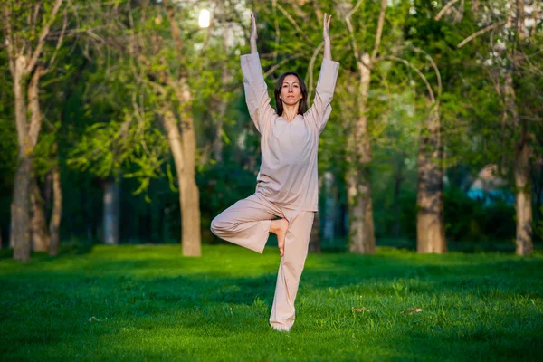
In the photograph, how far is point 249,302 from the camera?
739 inches

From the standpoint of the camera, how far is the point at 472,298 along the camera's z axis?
18.2 metres

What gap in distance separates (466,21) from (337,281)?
15.9 meters

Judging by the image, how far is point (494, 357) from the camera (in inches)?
446

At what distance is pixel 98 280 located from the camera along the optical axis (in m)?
27.1

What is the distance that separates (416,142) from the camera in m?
60.3

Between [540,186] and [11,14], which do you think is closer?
[11,14]

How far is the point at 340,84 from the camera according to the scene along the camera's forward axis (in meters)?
42.0

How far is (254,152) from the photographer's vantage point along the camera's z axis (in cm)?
6329

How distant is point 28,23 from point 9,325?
72.0 ft

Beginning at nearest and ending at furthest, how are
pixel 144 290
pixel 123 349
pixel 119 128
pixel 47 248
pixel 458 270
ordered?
pixel 123 349, pixel 144 290, pixel 458 270, pixel 119 128, pixel 47 248

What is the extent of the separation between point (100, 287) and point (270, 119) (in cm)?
1017

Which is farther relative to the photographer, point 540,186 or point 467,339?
point 540,186

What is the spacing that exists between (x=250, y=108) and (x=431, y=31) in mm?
29859

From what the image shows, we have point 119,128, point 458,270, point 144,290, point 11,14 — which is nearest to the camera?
point 144,290

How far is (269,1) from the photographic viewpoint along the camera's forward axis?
42243mm

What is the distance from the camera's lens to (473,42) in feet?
129

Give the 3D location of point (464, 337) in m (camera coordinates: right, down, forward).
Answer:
(1.63, 1.31, 12.99)

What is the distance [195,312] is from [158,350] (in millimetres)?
4568

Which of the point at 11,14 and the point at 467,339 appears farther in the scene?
the point at 11,14

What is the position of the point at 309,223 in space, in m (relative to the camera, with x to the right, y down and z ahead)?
(0.35, 0.39, 14.32)

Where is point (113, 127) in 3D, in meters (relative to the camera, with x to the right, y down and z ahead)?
(-4.45, -1.52, 43.49)

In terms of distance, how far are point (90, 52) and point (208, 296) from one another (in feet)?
102
